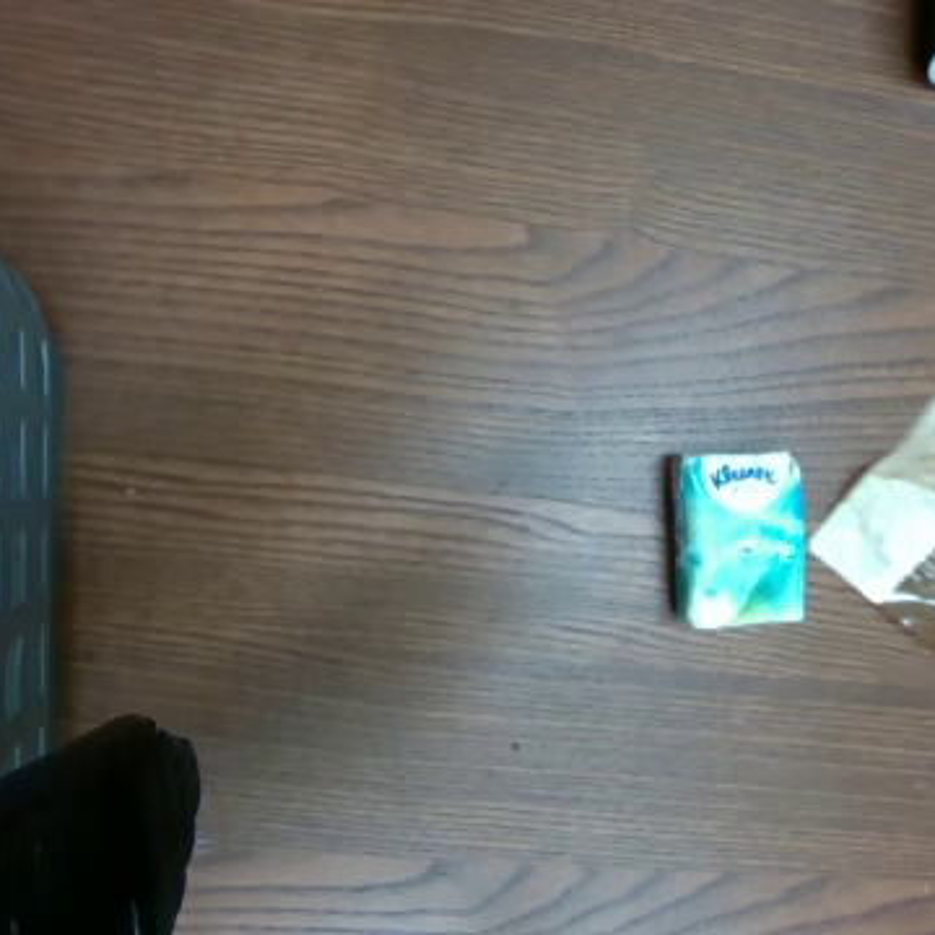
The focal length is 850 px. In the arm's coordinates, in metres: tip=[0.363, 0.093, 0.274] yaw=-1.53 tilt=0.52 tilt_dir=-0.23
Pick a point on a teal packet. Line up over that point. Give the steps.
Teal packet: pixel (741, 523)
Spot straight below the gripper: (475, 573)
Offset right in the picture ~ 0.109 m
Offset up in the picture ~ 0.025 m
Picture right, in the arm's axes = (cos(yaw), sin(yaw)) = (cos(-1.53), sin(-1.53)) = (0.041, -0.999)
Picture up, in the arm's axes = (-sin(yaw), cos(yaw)) = (0.999, 0.041)
Move = offset right * picture right + offset up * picture up = 0.109 * (0.041, -0.999) + 0.025 * (0.999, 0.041) = (0.029, -0.108) m
New position = tip + move = (0.363, 0.093) + (0.029, -0.108) = (0.392, -0.015) m
Length of the move = sqrt(0.029**2 + (-0.108)**2) = 0.112 m
Lined up before the move (within 0.02 m)? 0.112 >= 0.02, so no
